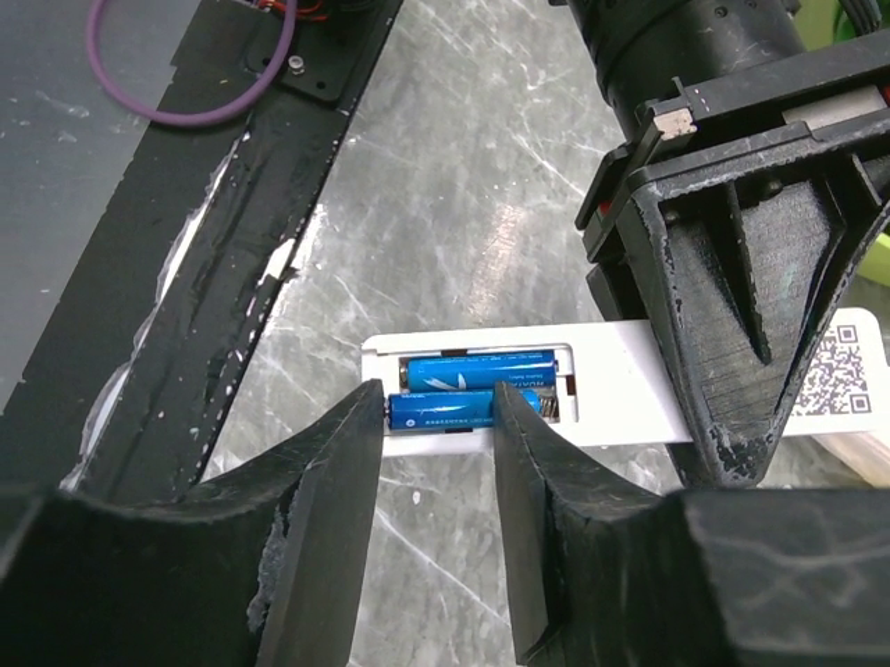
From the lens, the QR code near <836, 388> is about 15 cm away.
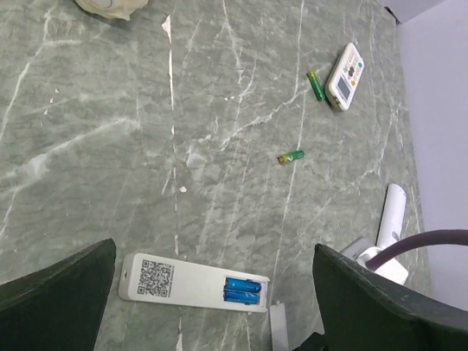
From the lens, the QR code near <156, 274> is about 26 cm away.
